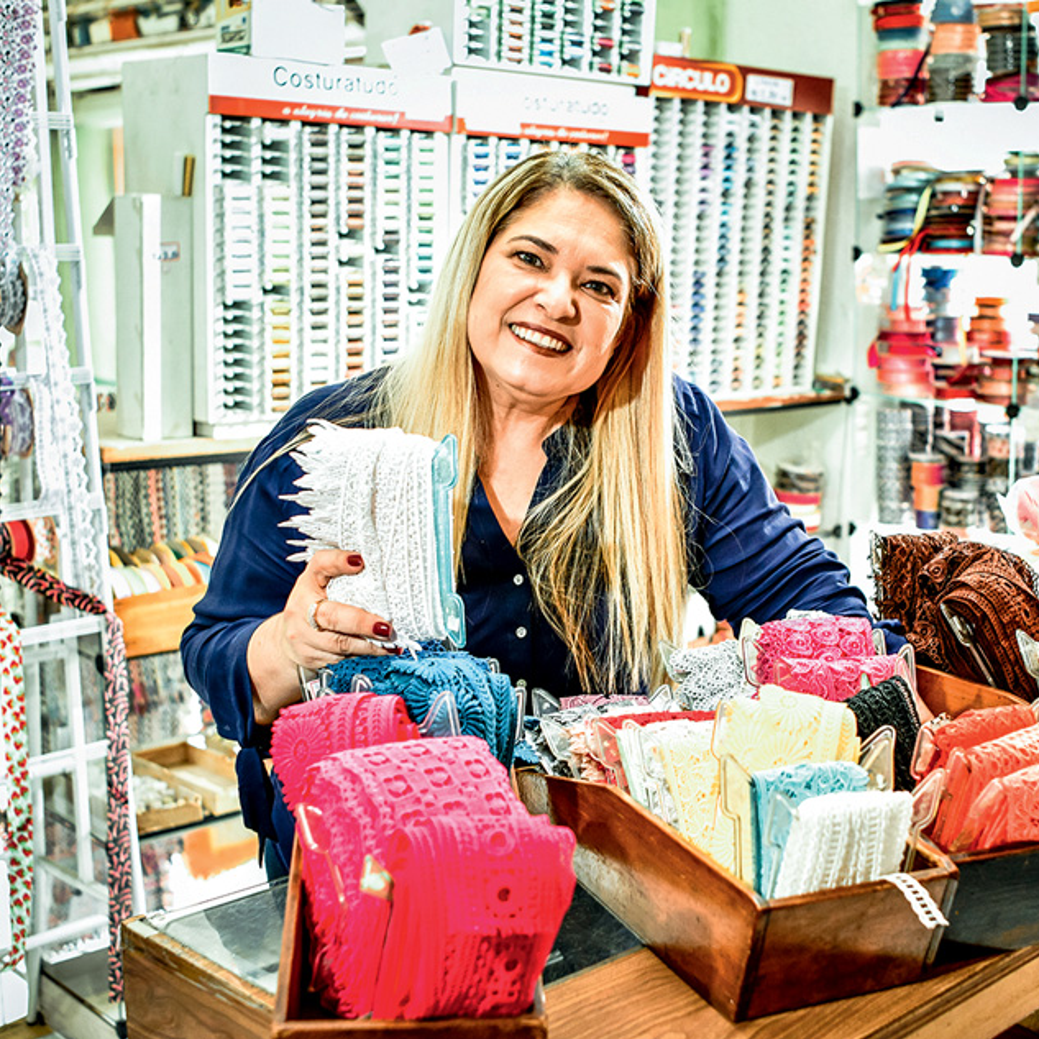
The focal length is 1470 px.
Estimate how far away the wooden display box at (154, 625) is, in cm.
322.3
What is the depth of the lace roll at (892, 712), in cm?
147.4
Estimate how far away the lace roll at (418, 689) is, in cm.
139.5
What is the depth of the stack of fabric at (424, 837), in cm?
101.9
